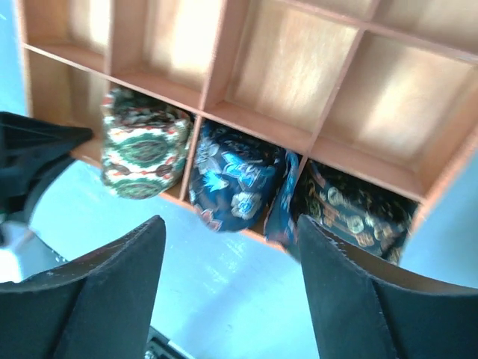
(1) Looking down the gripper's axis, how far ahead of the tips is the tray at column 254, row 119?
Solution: about 10.4 cm
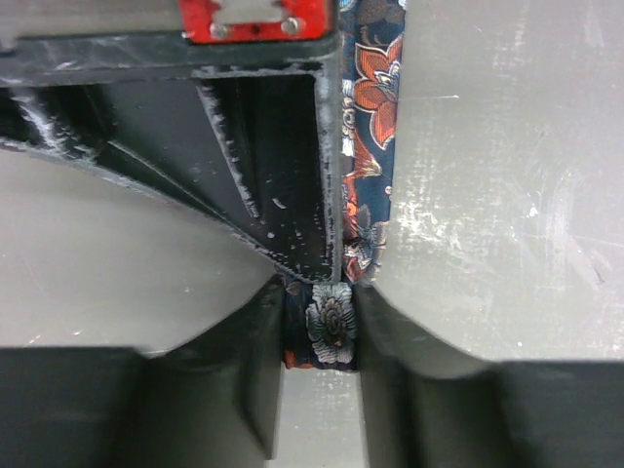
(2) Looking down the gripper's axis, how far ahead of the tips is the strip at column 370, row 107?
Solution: about 3.7 cm
